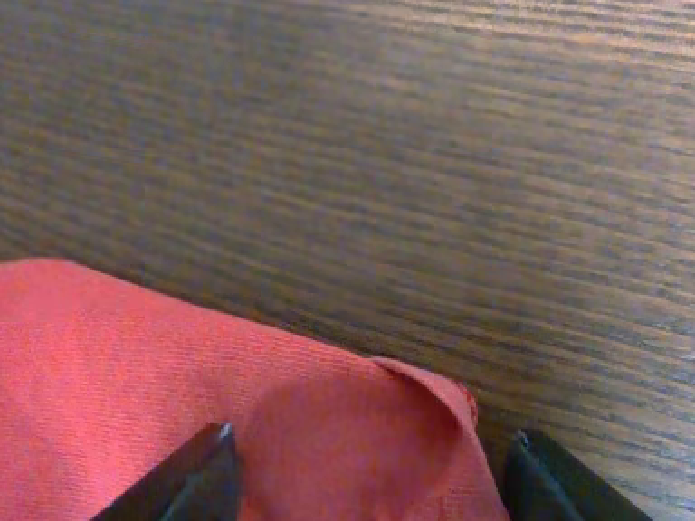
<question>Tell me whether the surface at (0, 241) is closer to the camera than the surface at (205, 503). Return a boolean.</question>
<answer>False</answer>
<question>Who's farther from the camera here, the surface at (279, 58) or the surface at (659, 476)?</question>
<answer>The surface at (279, 58) lies farther out.</answer>
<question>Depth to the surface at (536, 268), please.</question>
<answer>The camera is 104 millimetres from the surface at (536, 268).</answer>
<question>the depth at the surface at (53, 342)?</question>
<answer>Close to 119 millimetres.</answer>
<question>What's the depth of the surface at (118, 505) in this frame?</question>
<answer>Roughly 67 millimetres.</answer>
